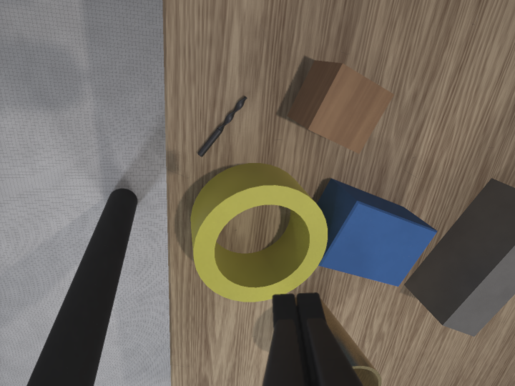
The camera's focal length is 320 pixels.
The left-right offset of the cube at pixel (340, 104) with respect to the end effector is 4 centimetres right.
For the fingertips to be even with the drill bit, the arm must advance 16 centimetres.
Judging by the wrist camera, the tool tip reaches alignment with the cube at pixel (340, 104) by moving up.
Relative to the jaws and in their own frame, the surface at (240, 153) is 3 centimetres left, 1 centimetre up and 16 centimetres forward.
